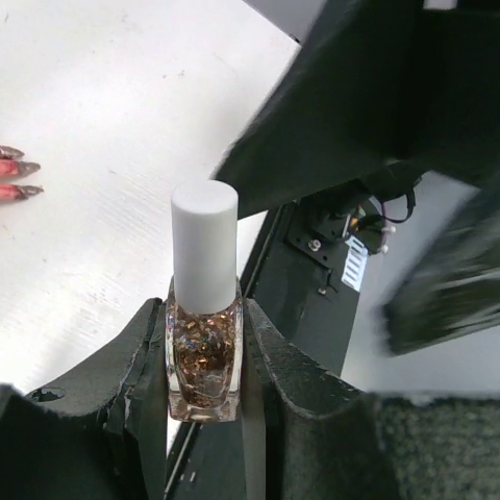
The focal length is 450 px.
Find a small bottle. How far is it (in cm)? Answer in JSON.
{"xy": [203, 304], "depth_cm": 11.5}
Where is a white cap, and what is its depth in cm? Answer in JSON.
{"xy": [203, 198], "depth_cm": 10.4}
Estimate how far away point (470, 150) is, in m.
0.142
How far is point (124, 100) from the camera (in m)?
0.496
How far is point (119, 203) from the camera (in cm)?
44.8
